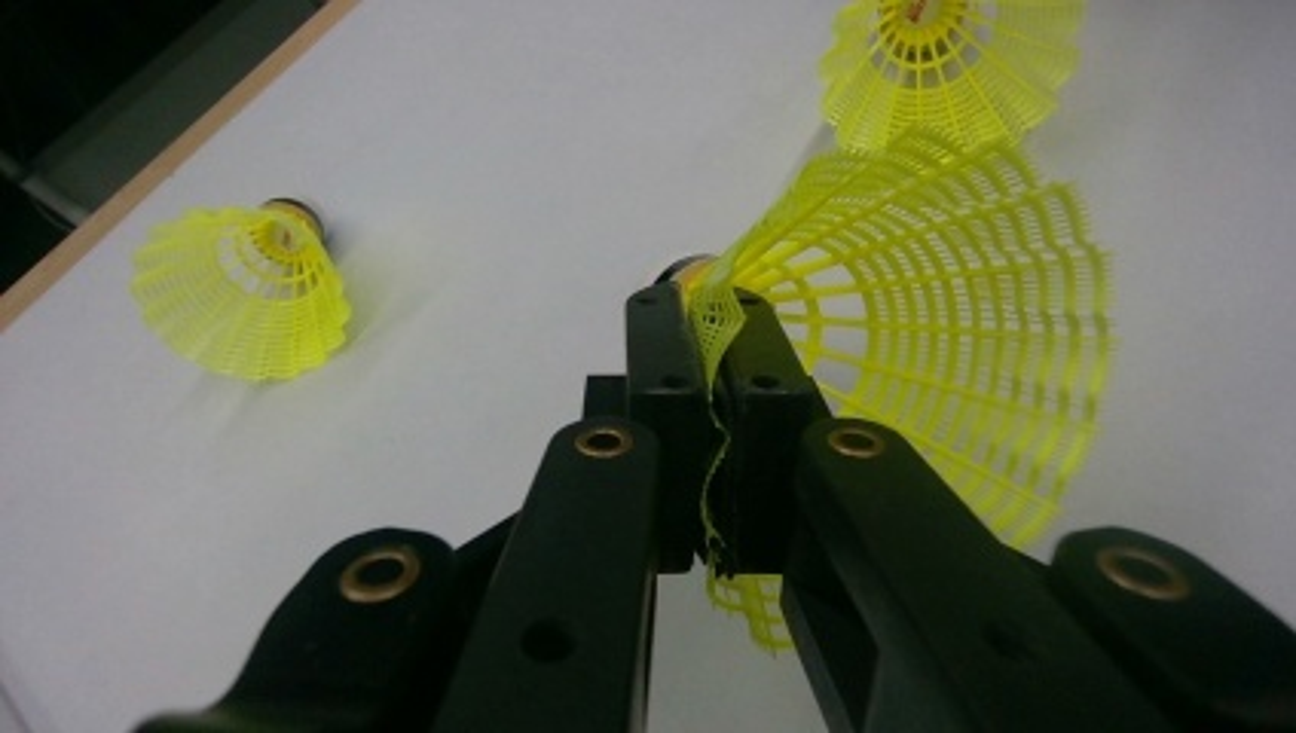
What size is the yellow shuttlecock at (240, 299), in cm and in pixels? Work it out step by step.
Actual size ≈ 6.0 cm
Endpoints: (228, 209), (252, 379)
Apparent size = √((252 - 228)² + (379 - 209)²) = 172 px
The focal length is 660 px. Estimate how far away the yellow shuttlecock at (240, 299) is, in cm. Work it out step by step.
Distance = focal length · actual size / apparent size = 660 · 6.0 / 172 = 23.0 cm
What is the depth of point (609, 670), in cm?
4.9
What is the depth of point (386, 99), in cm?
33.9
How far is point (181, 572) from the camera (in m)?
0.206
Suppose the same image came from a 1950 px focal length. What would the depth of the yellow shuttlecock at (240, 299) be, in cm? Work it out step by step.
Distance = focal length · actual size / apparent size = 1950 · 6.0 / 172 = 68.0 cm
